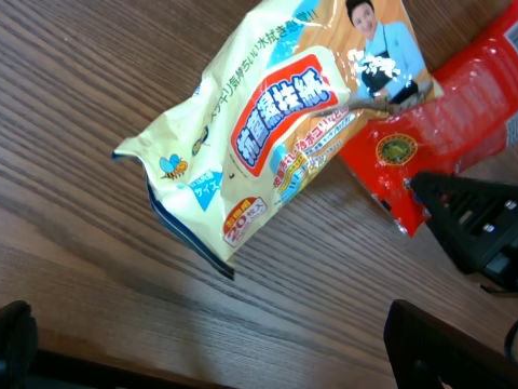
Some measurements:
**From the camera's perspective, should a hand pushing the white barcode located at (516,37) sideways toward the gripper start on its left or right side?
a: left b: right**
b

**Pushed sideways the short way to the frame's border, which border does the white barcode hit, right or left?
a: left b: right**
b

